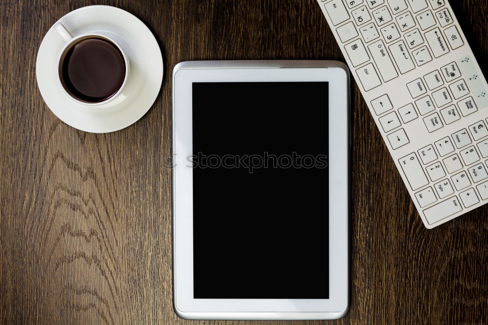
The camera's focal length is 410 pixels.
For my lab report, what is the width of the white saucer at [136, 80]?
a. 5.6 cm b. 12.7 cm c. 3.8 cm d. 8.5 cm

b.

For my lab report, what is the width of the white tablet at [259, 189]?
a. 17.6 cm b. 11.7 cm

a.

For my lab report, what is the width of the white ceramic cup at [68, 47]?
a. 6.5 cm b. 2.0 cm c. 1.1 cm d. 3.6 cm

a.

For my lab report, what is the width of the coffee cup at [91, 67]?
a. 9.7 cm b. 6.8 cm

b.

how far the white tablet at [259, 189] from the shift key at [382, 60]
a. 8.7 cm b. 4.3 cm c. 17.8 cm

c.

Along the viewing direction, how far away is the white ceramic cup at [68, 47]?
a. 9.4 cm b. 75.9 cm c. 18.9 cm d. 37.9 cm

d.

